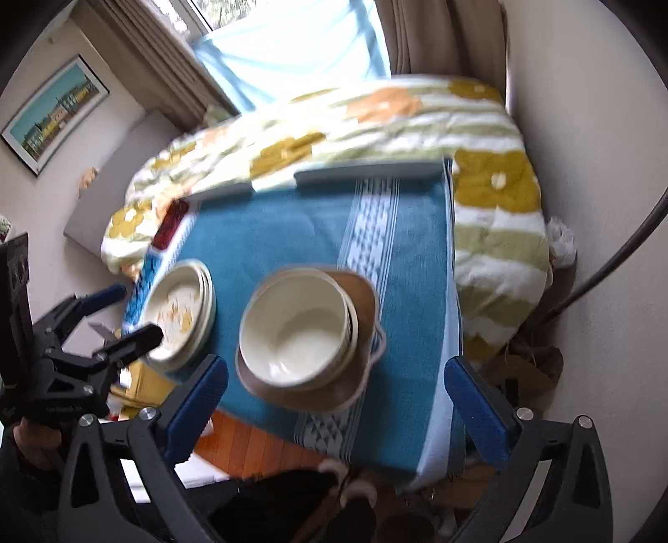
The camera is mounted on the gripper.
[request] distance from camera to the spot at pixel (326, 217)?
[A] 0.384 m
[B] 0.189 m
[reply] A
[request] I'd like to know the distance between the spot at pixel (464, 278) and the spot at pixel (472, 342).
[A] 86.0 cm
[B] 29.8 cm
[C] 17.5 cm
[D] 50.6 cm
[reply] C
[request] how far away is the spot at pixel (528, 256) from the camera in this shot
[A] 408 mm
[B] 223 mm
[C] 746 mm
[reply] A
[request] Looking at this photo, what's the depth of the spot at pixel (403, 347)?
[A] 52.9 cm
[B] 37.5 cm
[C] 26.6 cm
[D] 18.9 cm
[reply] C
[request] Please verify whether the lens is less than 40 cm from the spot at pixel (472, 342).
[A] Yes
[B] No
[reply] B
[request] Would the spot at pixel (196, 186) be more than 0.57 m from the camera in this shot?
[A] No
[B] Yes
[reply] B
